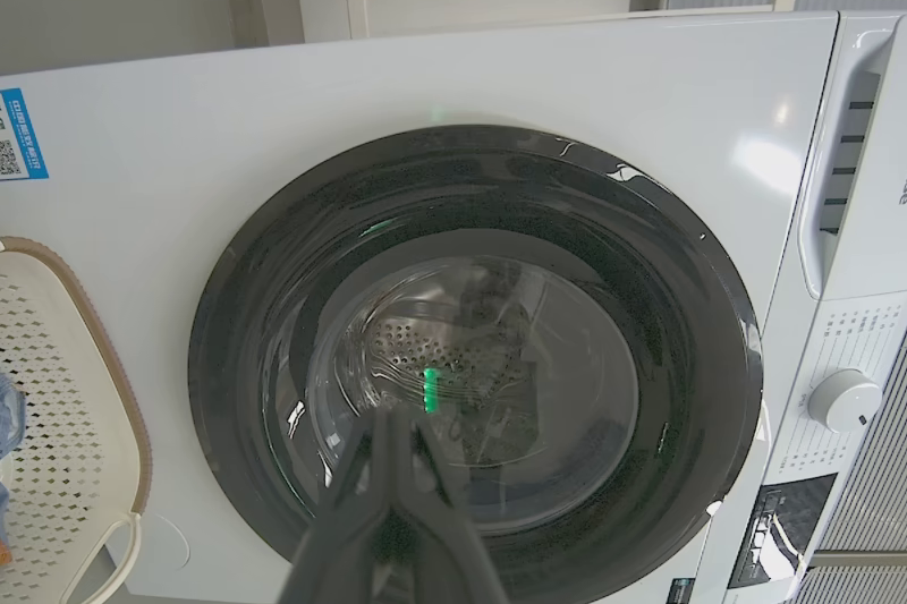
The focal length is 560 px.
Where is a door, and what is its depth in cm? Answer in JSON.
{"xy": [477, 178], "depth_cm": 37.2}
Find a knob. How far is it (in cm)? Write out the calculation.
Pixel: (844, 397)
Endpoints: (825, 426), (864, 374)
Span in the image = √((864 - 825)² + (426 - 374)²) = 65 px
True span ≈ 5.2 cm
Distance = focal length × true span / span in the image = 560 × 5.2 / 65 = 44.8 cm
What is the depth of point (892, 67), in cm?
33.8
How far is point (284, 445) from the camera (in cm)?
49.6
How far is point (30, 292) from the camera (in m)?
0.448
